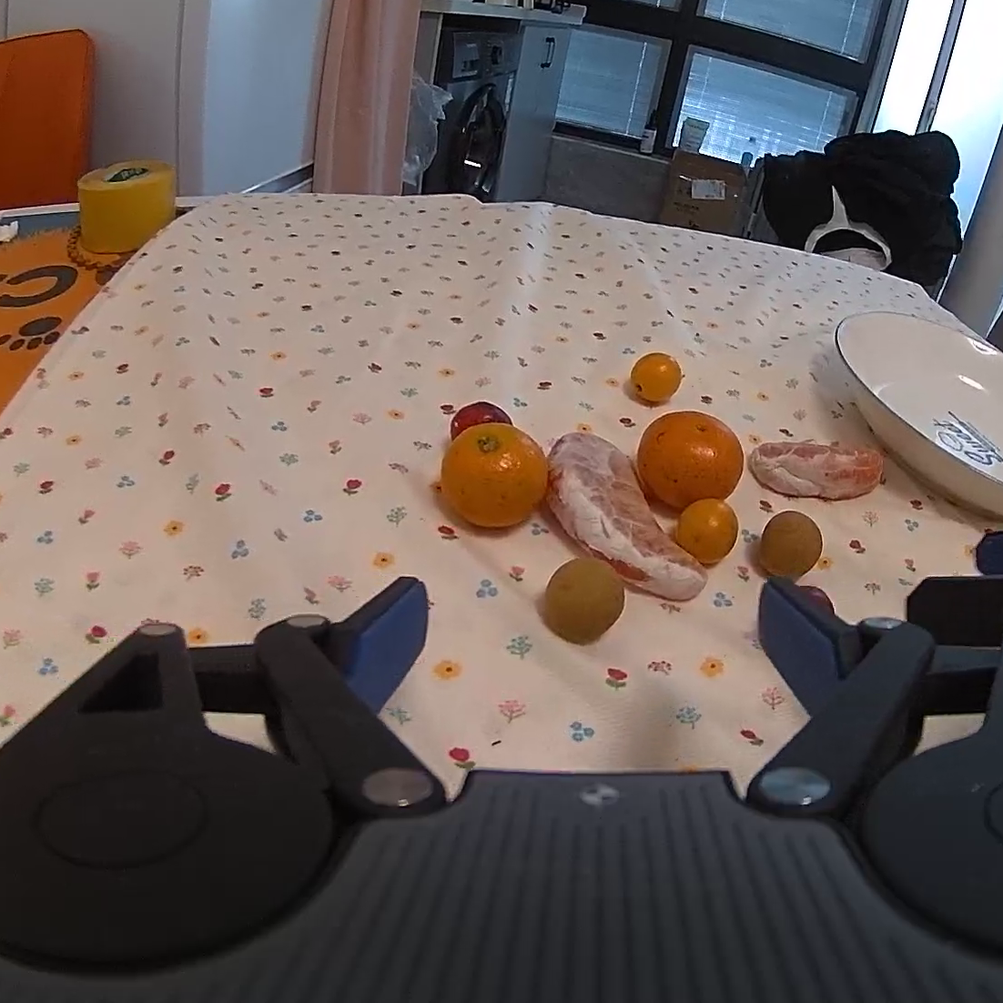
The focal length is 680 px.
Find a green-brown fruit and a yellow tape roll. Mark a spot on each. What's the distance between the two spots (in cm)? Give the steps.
Green-brown fruit: pixel (585, 600), depth: about 20.9 cm
Yellow tape roll: pixel (126, 207), depth: about 37.4 cm
Difference in the image plane: about 39.2 cm
Depth difference = 37.4 - 20.9 = 16.5 cm
Straight-line distance = sqrt(difference in the image plane^2 + depth difference^2) = sqrt(39.2^2 + 16.5^2) = 42.5 cm
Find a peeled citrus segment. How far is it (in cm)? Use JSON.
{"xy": [622, 516], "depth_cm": 24.6}
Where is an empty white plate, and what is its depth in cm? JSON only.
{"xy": [967, 420], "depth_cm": 40.5}
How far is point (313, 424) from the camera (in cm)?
27.5
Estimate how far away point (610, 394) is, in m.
0.346
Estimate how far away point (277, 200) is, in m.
0.500
